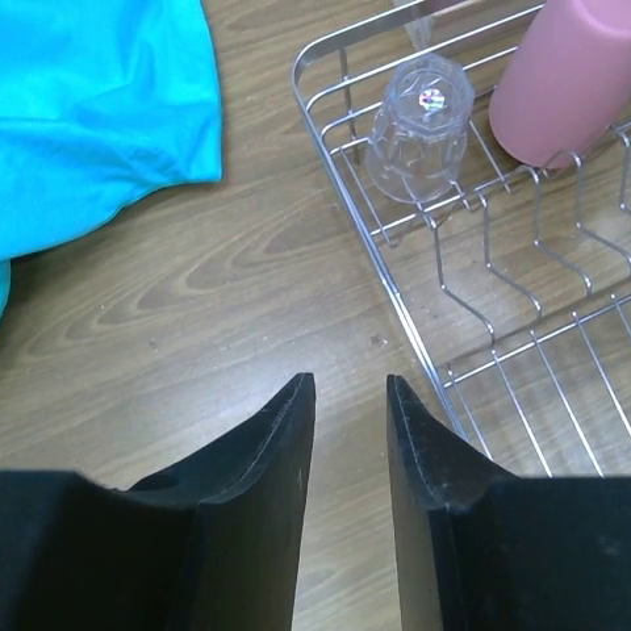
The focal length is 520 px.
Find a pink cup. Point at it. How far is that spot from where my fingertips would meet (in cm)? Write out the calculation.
Where the fingertips would meet: pixel (349, 386), depth ~ 14.9 cm
Pink cup: pixel (573, 72), depth ~ 26.6 cm
Ahead = object depth - fingertip depth = 26.6 - 14.9 = 11.7 cm
Right of the fingertips ~ 11.2 cm
Down from the fingertips ~ -14.8 cm
Total distance = sqrt(ahead**2 + right**2 + down**2) = sqrt(11.7**2 + 11.2**2 + (-14.8)**2) = 21.9 cm
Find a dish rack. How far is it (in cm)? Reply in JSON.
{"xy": [592, 309], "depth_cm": 36.3}
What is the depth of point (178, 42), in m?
0.364
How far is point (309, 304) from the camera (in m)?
0.354
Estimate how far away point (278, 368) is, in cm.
34.7
